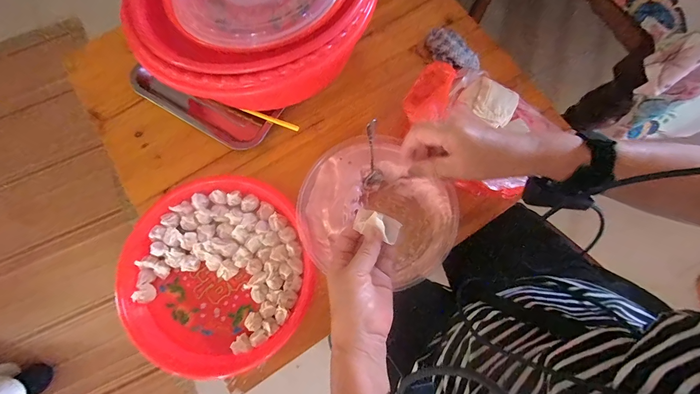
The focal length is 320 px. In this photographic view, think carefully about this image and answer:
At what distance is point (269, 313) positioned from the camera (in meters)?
0.460

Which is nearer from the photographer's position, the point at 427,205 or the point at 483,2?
the point at 427,205

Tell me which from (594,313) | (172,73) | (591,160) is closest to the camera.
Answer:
(591,160)

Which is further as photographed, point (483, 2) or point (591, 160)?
point (483, 2)

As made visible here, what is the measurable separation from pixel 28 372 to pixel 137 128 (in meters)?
1.059

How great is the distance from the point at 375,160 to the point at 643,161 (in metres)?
0.313

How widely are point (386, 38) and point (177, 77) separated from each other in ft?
1.280

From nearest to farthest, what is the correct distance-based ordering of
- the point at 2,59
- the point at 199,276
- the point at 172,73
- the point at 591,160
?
the point at 591,160 < the point at 172,73 < the point at 199,276 < the point at 2,59

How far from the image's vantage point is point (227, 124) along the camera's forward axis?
55.9 centimetres

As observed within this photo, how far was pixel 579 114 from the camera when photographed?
725 mm

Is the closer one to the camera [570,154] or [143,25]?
[570,154]

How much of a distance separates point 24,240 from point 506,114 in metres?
1.709

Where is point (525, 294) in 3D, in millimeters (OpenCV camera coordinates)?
(236, 131, 428)

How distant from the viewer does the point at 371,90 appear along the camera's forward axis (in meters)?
0.576

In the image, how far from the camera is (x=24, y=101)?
4.161ft

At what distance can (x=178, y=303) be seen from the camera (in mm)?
489

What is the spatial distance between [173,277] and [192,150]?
21.1 centimetres

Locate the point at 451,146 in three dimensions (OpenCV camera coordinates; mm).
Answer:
(110, -54, 342)

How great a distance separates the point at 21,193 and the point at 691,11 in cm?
201.2

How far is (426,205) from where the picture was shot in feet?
1.661

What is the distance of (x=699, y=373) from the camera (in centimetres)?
22.8

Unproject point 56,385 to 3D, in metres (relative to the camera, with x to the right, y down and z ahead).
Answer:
(-0.945, 0.606, 1.021)

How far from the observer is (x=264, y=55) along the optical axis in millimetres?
394
